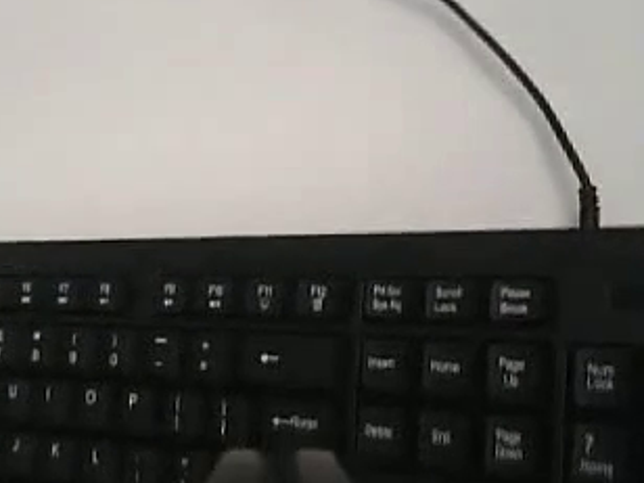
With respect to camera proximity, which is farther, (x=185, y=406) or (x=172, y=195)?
(x=172, y=195)

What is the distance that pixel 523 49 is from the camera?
32.1 cm

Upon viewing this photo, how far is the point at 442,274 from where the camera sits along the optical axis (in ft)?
0.969

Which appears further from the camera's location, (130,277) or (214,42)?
(214,42)

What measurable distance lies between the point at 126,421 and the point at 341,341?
8.6 cm

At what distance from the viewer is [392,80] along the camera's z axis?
34.4cm

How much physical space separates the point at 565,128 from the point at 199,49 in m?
0.144

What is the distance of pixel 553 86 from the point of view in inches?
12.39

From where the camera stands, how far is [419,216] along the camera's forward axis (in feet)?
1.080

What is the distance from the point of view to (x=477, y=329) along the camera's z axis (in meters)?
0.287

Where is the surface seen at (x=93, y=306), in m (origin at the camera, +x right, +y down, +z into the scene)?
(-0.081, 0.023, 0.359)

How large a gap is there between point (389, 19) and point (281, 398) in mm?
131

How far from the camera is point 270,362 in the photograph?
31.9 cm

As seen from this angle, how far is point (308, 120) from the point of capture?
1.170ft

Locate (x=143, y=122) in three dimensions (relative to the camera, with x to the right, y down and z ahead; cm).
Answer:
(-6.8, -4.5, 39.1)

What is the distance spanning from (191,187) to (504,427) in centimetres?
15.3

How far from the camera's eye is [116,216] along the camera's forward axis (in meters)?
0.388

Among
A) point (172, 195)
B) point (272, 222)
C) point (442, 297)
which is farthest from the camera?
point (172, 195)

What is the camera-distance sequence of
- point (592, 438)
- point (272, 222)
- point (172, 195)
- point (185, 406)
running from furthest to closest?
point (172, 195) > point (272, 222) > point (185, 406) > point (592, 438)

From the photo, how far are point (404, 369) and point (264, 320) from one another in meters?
0.052

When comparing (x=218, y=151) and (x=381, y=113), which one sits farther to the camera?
(x=218, y=151)

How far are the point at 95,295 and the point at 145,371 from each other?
0.036 metres

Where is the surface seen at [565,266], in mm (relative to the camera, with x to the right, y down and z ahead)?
(65, 7, 280)
